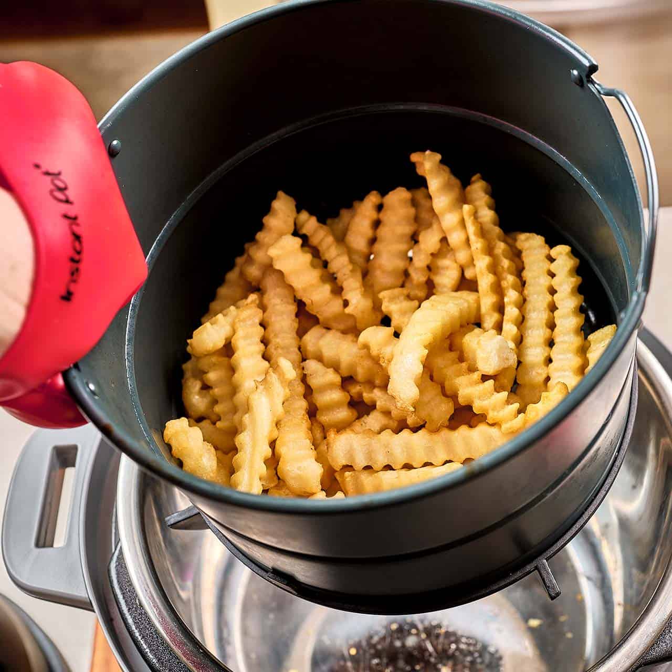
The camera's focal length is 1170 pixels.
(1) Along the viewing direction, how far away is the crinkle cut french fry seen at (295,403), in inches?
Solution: 17.3 inches
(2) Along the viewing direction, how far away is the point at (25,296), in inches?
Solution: 13.2 inches
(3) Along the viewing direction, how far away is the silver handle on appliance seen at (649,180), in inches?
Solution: 14.4 inches
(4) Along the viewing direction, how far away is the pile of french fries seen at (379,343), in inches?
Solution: 17.1 inches
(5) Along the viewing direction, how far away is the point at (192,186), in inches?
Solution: 18.7 inches
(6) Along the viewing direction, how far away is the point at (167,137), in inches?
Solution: 17.6 inches
